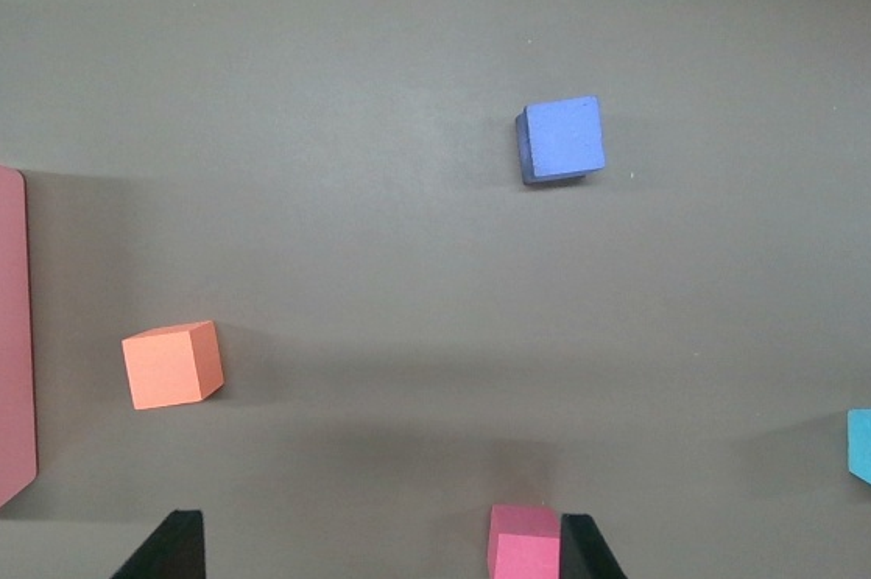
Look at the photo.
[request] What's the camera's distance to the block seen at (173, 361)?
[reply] 51.1cm
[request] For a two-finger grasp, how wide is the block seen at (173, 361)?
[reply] 8.0cm
